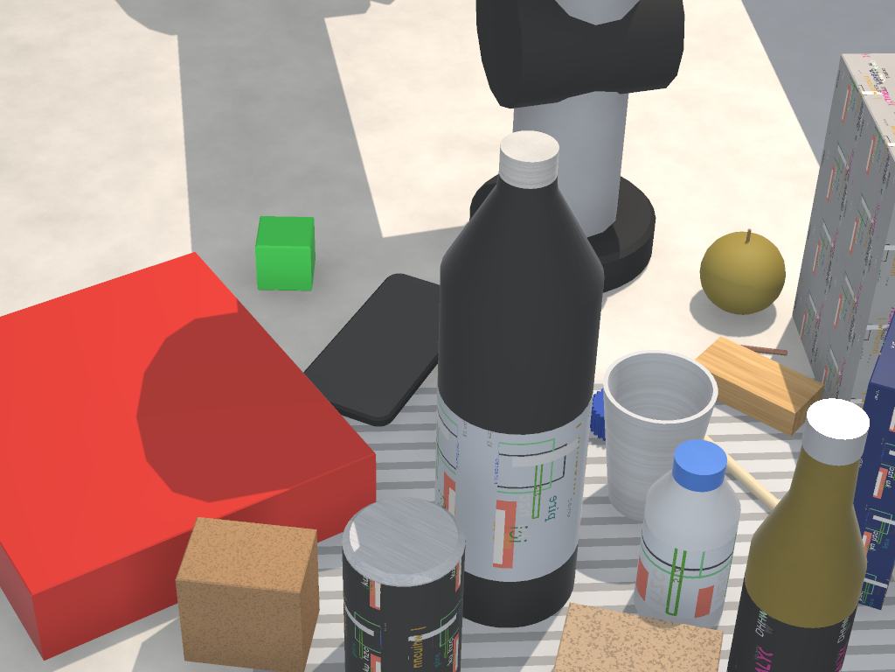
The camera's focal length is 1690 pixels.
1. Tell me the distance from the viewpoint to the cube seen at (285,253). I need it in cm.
124.9
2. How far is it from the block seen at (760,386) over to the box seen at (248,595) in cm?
40.9
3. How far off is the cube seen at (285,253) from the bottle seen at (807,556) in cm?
53.2
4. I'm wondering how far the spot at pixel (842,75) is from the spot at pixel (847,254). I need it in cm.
11.8
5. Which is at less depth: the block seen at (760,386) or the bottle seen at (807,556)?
bottle
